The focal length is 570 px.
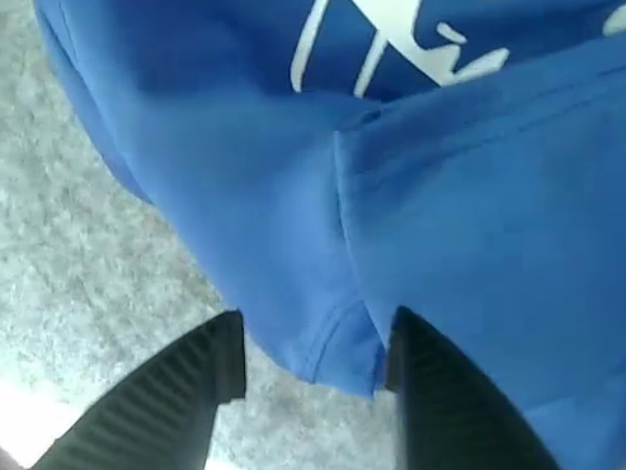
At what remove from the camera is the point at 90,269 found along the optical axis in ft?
0.638

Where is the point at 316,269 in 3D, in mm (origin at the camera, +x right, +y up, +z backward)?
(1, -11, -173)

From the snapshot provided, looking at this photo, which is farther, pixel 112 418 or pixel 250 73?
pixel 250 73

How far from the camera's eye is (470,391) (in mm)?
101

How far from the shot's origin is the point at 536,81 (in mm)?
157

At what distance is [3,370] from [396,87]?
17.2cm

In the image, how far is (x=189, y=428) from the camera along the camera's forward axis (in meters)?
0.093

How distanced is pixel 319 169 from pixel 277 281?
1.48 inches

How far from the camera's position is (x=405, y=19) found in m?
0.162

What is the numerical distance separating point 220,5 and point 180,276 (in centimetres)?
8.8

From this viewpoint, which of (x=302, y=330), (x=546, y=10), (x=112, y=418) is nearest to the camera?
(x=112, y=418)

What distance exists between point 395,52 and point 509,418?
0.109 meters

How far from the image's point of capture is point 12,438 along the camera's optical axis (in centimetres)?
21.8

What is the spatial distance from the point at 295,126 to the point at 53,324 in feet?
0.375

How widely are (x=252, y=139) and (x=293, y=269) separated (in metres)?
0.041

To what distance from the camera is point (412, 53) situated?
16.6 centimetres

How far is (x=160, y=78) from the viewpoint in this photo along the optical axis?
16.0 centimetres

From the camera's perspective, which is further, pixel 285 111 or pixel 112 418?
pixel 285 111

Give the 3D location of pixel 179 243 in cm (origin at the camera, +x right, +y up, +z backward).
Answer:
(-4.5, -0.3, -19.2)

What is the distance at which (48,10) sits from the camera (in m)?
0.163

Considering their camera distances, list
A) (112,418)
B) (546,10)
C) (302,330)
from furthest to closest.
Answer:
(302,330)
(546,10)
(112,418)

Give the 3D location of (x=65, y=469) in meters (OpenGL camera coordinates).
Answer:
(-0.036, -0.034, -0.081)

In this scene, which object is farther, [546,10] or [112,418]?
[546,10]
